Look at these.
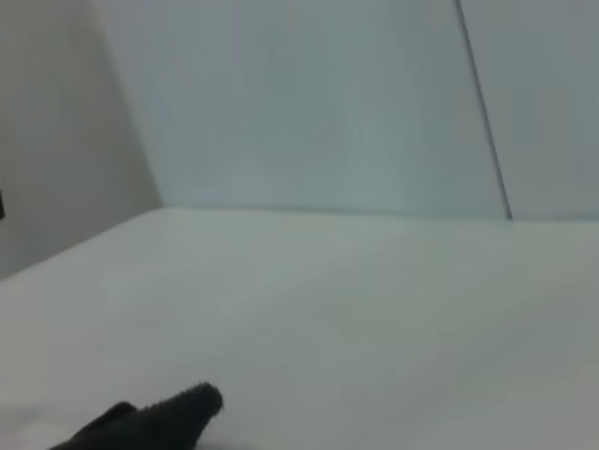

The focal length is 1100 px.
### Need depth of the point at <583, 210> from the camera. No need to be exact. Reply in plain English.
The point at <583, 210> sits 25 in from the camera.

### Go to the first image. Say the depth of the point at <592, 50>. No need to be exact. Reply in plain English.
Measured from the camera, the point at <592, 50> is 23 in away.

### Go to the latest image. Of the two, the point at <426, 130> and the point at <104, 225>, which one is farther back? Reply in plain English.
When the point at <426, 130> and the point at <104, 225> are compared by camera distance, the farther is the point at <104, 225>.

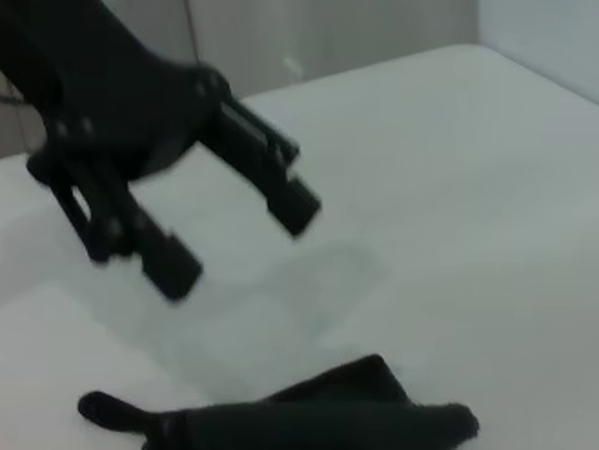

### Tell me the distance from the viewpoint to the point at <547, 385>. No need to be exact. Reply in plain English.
The camera depth at the point at <547, 385> is 20 in.

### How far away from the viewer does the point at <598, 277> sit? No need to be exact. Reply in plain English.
In this image, the depth of the point at <598, 277> is roughly 22 in.

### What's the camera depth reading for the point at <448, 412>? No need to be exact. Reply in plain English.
The point at <448, 412> sits 17 in from the camera.

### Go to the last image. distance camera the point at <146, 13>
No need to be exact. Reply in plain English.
The z-distance from the camera to the point at <146, 13> is 84 in.

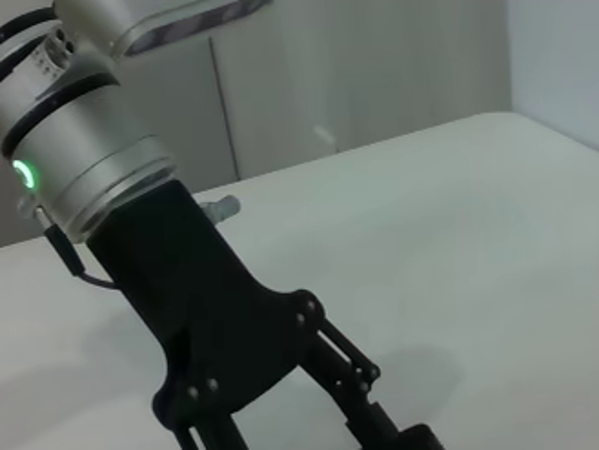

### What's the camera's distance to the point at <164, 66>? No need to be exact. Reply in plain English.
Seen from the camera, the point at <164, 66> lies at a depth of 84 in.

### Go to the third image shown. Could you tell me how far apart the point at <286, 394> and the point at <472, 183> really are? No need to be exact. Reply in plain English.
The distance of the point at <286, 394> from the point at <472, 183> is about 11 in.

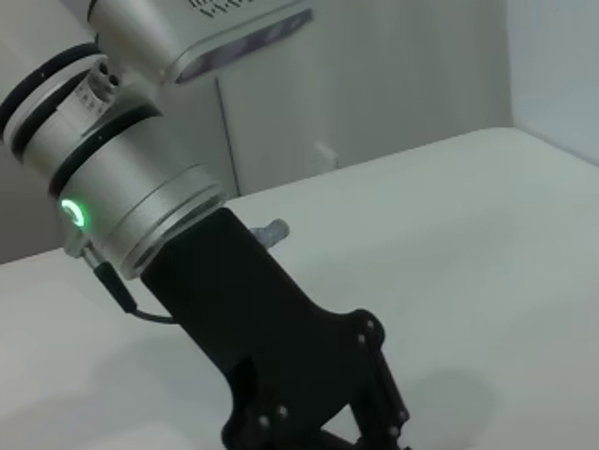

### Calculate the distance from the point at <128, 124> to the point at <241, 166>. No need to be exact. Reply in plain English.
The actual distance between the point at <128, 124> and the point at <241, 166> is close to 72 in.

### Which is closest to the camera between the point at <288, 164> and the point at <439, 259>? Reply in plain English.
In the depth comparison of the point at <288, 164> and the point at <439, 259>, the closer one is the point at <439, 259>.

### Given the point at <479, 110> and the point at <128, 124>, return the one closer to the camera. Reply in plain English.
Between the point at <479, 110> and the point at <128, 124>, the lens is nearest to the point at <128, 124>.

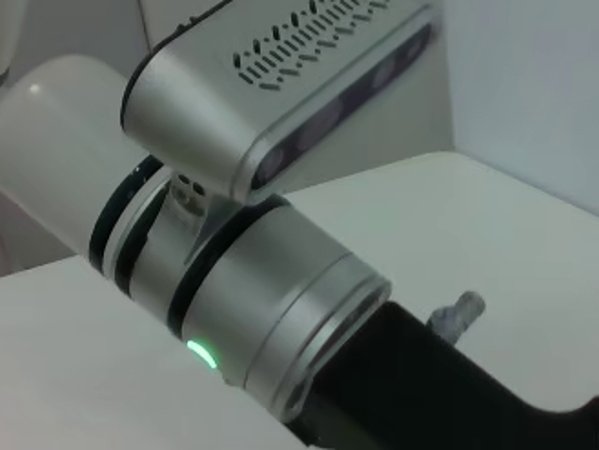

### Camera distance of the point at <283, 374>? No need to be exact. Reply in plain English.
In camera coordinates, the point at <283, 374> has a depth of 14 in.

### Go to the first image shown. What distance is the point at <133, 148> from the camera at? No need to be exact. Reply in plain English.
The camera depth at the point at <133, 148> is 54 in.

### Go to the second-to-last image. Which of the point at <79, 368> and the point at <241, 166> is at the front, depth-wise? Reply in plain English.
Depth-wise, of the point at <79, 368> and the point at <241, 166>, the nearer is the point at <79, 368>.

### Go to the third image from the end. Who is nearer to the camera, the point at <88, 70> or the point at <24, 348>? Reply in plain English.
For the point at <88, 70> versus the point at <24, 348>, closer to the camera is the point at <88, 70>.

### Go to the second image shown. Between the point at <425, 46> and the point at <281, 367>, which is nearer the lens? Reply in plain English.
Depth-wise, of the point at <281, 367> and the point at <425, 46>, the nearer is the point at <281, 367>.

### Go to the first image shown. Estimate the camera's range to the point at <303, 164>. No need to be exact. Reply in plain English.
The estimated depth of the point at <303, 164> from the camera is 32 in.

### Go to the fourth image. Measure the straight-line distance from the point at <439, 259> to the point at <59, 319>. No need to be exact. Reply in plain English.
The distance separating the point at <439, 259> and the point at <59, 319> is roughly 9 in.

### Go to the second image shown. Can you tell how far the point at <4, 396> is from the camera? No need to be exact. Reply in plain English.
Looking through the camera, the point at <4, 396> is about 21 in away.

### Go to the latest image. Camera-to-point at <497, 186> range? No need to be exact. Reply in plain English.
The camera's distance to the point at <497, 186> comes out to 32 in.

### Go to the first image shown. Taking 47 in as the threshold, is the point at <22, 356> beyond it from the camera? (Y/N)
N

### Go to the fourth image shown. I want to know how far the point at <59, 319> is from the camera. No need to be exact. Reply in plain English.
From where the picture was taken, the point at <59, 319> is about 27 in away.

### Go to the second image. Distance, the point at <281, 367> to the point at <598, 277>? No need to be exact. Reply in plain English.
The straight-line distance between the point at <281, 367> and the point at <598, 277> is 7 in.

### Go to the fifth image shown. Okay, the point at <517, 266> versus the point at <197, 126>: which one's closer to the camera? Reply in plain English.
Of the point at <197, 126> and the point at <517, 266>, the one nearer the lens is the point at <197, 126>.

